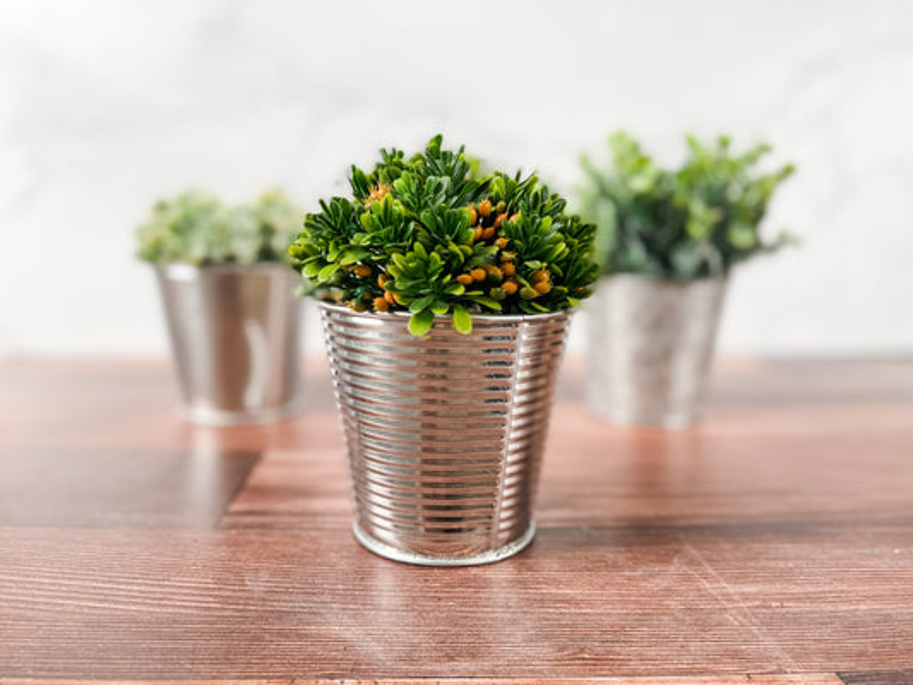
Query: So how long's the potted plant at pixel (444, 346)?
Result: About 12.4 centimetres.
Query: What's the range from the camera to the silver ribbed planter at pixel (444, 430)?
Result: Looks like 30.0 centimetres.
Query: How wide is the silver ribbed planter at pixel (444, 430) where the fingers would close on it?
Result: Looks like 7.1 centimetres.
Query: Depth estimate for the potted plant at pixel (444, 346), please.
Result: Somewhere near 29.4 centimetres.
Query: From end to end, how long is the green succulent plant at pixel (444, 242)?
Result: I'd put the green succulent plant at pixel (444, 242) at 8.3 centimetres.
